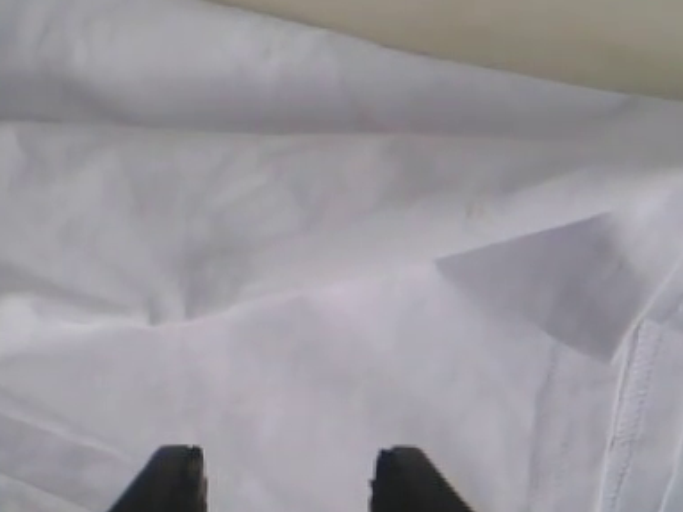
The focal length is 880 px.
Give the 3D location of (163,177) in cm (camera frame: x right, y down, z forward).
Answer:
(-5.8, -2.6, 28.4)

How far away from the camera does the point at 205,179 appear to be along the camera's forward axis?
27.8 cm

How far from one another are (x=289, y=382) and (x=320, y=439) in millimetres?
21

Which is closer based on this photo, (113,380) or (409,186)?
(409,186)

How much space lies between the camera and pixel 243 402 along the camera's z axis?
0.298 meters

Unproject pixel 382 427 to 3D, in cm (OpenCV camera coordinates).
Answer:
(1.3, 5.7, 29.1)

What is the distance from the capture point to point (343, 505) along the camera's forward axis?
0.291 m

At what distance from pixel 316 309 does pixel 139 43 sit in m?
0.115

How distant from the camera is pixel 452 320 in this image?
290 mm

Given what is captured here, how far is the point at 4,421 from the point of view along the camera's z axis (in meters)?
0.310

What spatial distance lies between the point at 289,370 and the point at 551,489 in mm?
92

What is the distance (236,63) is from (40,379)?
0.132m

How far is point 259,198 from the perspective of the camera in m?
0.272

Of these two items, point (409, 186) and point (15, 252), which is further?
point (15, 252)

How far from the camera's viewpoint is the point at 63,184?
0.970ft

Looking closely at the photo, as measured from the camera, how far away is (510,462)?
28.4 cm

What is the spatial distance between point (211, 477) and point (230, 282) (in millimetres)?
69

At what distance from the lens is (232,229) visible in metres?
0.277

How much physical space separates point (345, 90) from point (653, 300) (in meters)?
0.121

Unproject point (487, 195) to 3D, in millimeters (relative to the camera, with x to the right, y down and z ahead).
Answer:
(42, -17, 257)

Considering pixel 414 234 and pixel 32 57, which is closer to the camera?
pixel 414 234
